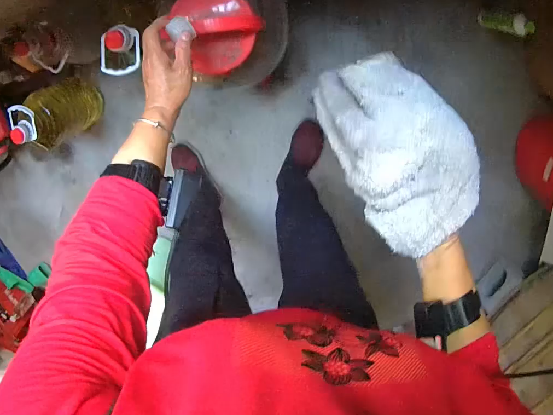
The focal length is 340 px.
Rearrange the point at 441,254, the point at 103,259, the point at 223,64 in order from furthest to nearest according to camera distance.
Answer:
the point at 223,64, the point at 441,254, the point at 103,259

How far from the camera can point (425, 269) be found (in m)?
0.357

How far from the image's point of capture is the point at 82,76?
794mm

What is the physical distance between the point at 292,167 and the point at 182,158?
0.330 m

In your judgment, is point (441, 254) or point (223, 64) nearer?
point (441, 254)

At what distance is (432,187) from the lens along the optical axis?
0.331m

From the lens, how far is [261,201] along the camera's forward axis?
3.465 ft

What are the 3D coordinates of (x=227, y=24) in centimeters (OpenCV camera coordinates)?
(-6.7, -27.3, 44.7)

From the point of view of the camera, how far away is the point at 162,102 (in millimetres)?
362

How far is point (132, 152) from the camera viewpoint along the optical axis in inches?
13.11

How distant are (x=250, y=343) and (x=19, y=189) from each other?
4.096 ft

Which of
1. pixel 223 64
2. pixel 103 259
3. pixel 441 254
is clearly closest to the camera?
pixel 103 259

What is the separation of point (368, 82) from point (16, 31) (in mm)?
824

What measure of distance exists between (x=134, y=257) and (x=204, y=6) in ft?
1.248

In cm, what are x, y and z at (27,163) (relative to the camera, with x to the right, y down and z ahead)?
(-88.3, -14.1, 95.2)

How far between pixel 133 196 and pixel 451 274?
0.353 meters

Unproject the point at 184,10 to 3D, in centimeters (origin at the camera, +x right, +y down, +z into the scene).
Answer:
(-13.0, -29.6, 43.0)

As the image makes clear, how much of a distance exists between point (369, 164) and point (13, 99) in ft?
3.053

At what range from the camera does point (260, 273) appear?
1.169m

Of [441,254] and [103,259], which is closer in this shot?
[103,259]

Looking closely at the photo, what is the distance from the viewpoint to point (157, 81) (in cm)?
35.6

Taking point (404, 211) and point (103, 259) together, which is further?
point (404, 211)

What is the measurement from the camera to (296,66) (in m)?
0.856
